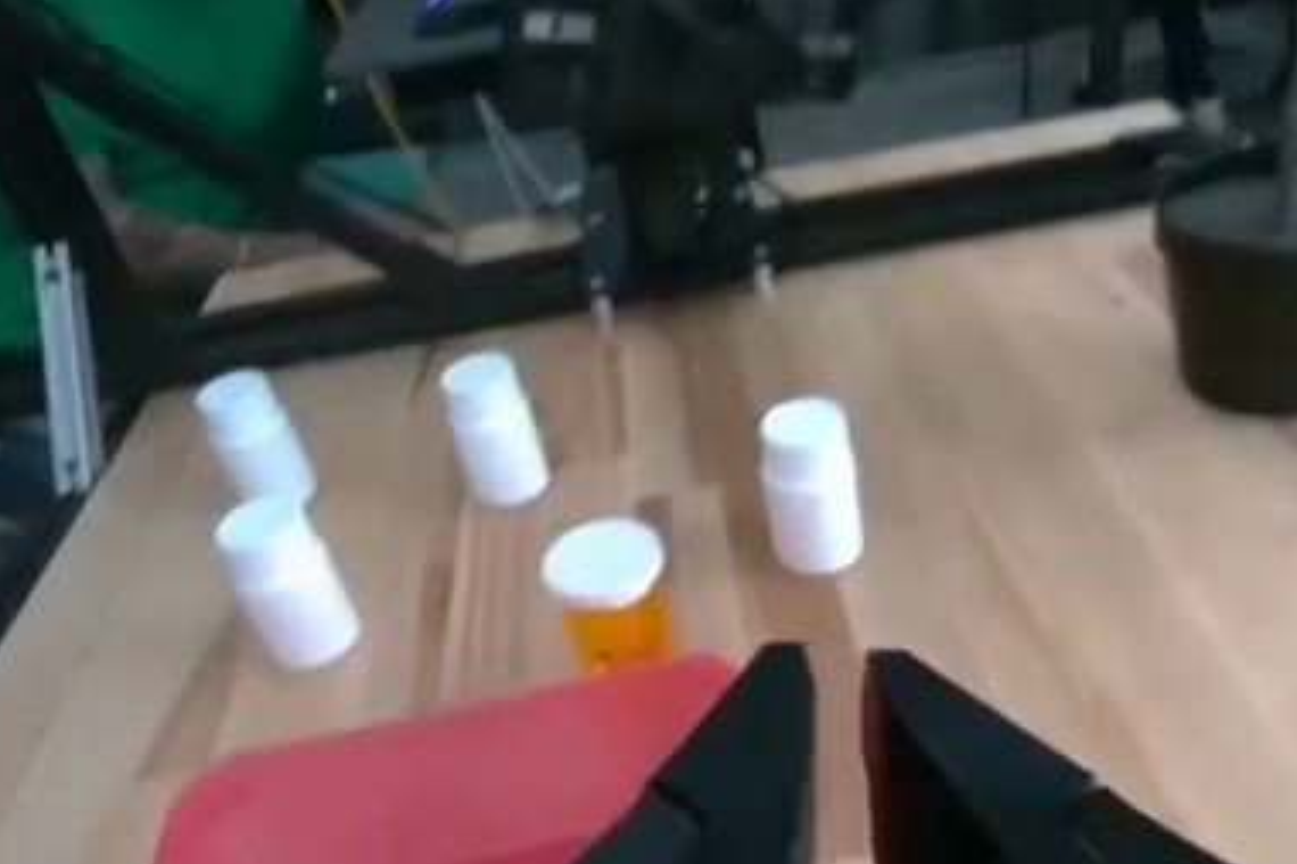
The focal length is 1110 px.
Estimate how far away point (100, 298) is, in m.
0.706
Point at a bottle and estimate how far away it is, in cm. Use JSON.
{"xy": [814, 513], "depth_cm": 47.2}
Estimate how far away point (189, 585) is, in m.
0.566
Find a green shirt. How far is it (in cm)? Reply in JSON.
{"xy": [206, 22], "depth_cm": 146.2}
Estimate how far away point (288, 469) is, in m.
0.589
